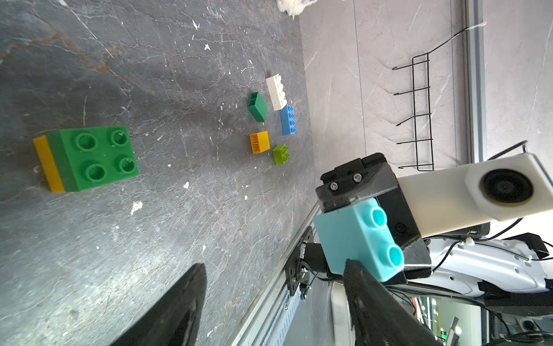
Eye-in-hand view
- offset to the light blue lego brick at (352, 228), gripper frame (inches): right: 1.4; up: 0.8; forward: 0.3
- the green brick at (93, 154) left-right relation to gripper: left
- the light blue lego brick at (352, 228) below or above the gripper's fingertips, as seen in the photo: above
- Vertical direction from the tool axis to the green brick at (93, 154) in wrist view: up
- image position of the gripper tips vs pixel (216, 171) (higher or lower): lower
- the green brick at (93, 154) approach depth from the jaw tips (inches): 1.5
